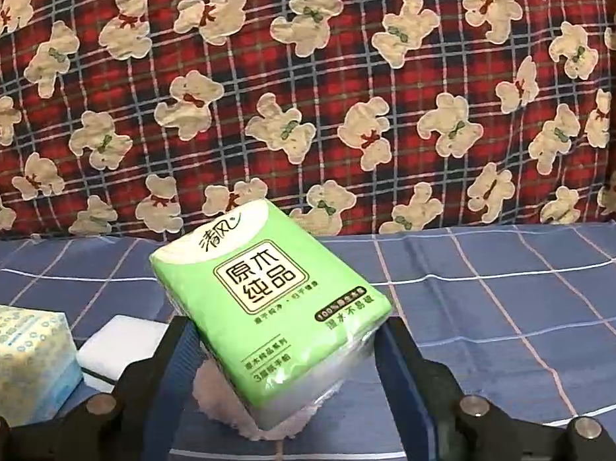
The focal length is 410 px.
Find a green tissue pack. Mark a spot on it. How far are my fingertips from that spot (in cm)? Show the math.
Where the fingertips would meet: at (287, 332), depth ~ 12.9 cm
Green tissue pack: at (285, 318), depth ~ 10.9 cm
Forward = object depth - fingertip depth = 10.9 - 12.9 = -2.0 cm
Right of the fingertips ~ -0.1 cm
Down from the fingertips ~ -1.0 cm
Distance = sqrt(forward**2 + right**2 + down**2) = sqrt((-2.0)**2 + (-0.1)**2 + (-1.0)**2) = 2.2 cm
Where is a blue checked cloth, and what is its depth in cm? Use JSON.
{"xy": [556, 321], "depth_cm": 26.7}
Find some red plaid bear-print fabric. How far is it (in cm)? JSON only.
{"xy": [131, 0], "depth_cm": 34.9}
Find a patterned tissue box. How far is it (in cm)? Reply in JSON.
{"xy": [32, 369], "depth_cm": 18.3}
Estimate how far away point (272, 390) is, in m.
0.096
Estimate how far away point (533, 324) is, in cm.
26.9
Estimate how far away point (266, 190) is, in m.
0.445
